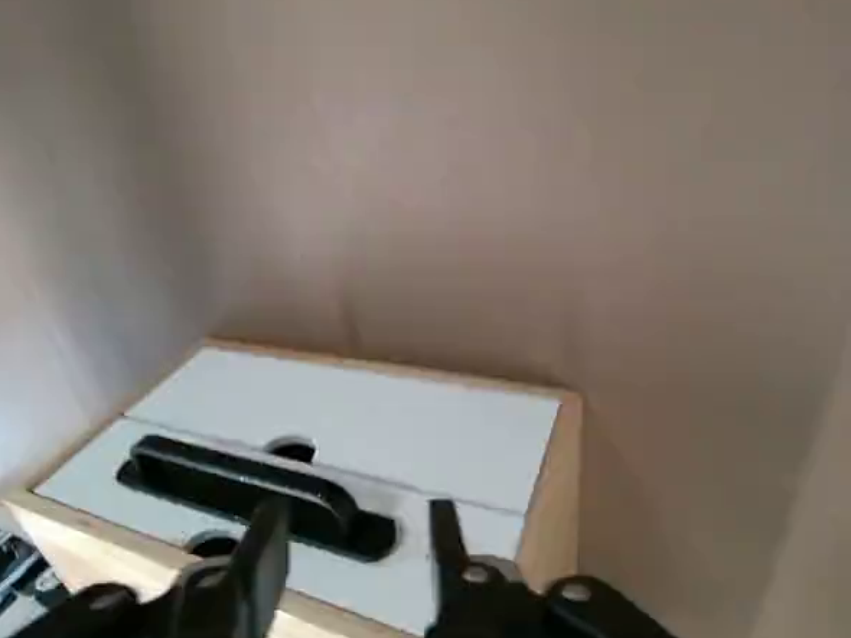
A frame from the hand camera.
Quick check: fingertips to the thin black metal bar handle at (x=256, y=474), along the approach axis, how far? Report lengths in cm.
18.0

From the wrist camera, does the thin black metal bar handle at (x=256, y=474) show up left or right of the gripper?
left

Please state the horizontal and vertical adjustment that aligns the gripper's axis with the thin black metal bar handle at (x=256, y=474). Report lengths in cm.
left 7.5 / down 5.7

